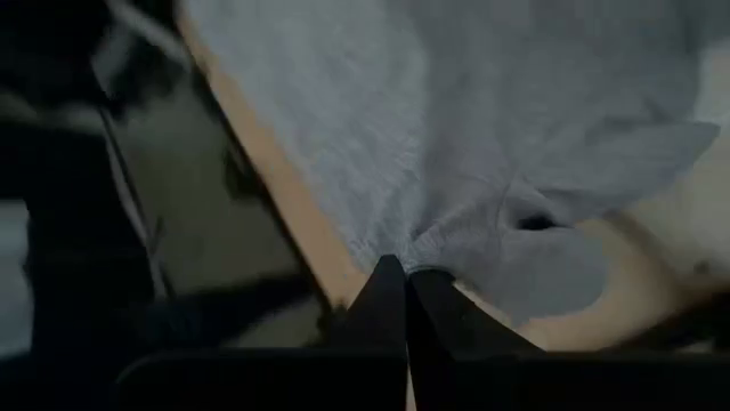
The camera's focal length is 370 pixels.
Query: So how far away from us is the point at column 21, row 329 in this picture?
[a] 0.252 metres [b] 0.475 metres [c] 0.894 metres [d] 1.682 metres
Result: [d]
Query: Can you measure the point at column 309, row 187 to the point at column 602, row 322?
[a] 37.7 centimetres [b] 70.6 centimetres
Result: [a]
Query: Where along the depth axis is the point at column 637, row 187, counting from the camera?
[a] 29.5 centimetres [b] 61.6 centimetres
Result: [a]
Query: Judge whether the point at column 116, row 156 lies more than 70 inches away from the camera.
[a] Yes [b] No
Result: [a]
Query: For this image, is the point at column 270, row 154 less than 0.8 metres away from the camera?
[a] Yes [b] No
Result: [a]
